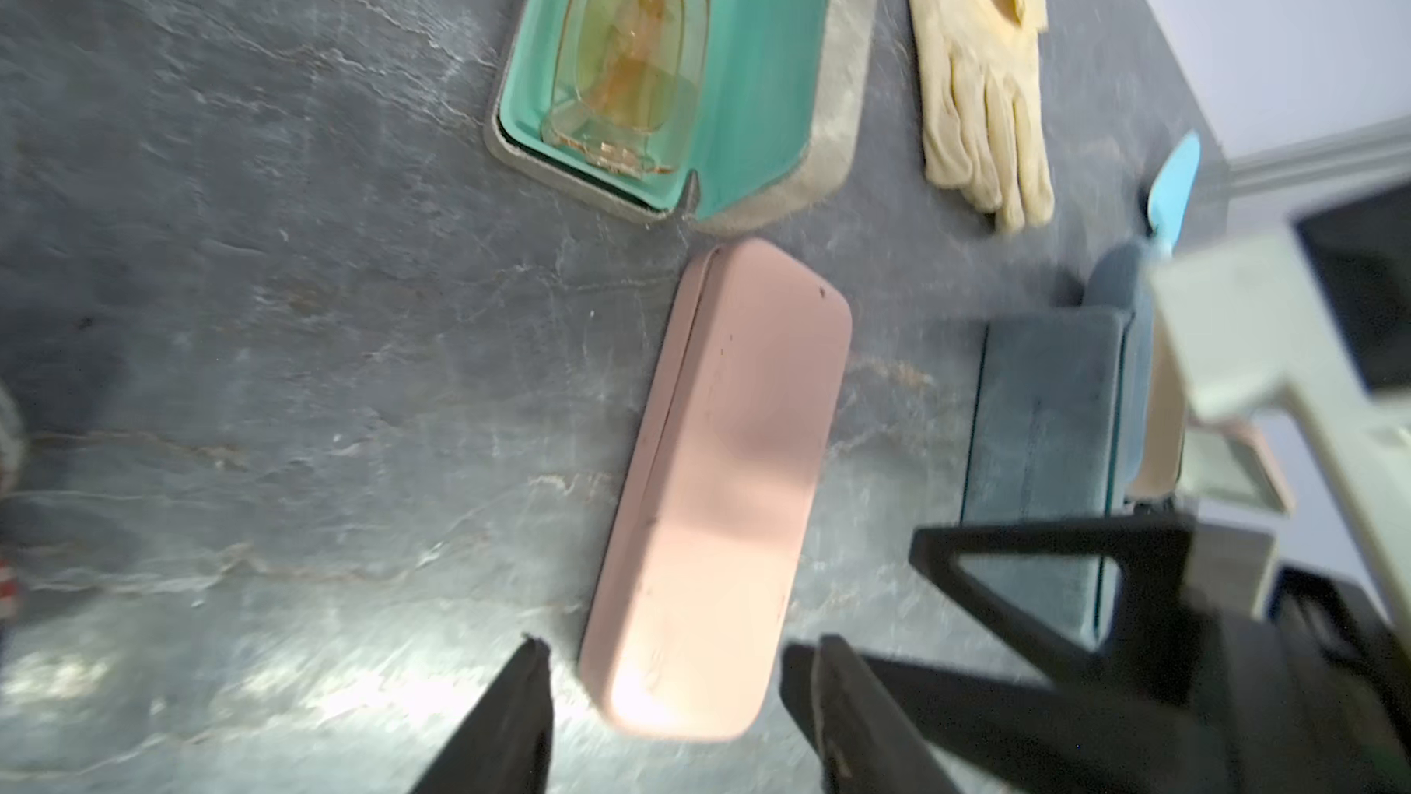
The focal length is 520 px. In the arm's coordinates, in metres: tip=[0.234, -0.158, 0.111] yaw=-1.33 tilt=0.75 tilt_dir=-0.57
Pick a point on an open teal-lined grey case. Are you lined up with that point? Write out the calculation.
Open teal-lined grey case: at (763, 82)
Spot straight below the gripper: (511, 538)
Gap right in the picture ≈ 0.057 m
Gap up in the picture ≈ 0.132 m
Picture right, in the arm's axes = (cos(yaw), sin(yaw)) = (cos(-1.33), sin(-1.33)) = (0.238, -0.971)
Picture up, in the arm's axes = (-sin(yaw), cos(yaw)) = (0.971, 0.238)
Move = gap right × picture right + gap up × picture up = 0.057 × (0.238, -0.971) + 0.132 × (0.971, 0.238) = (0.142, -0.024) m
Goal = tip + move = (0.234, -0.158) + (0.142, -0.024) = (0.376, -0.182) m
Length of the move = √(0.142² + (-0.024)²) = 0.144 m
Lined up (within 0.02 m)? 0.144 ≥ 0.02, so no
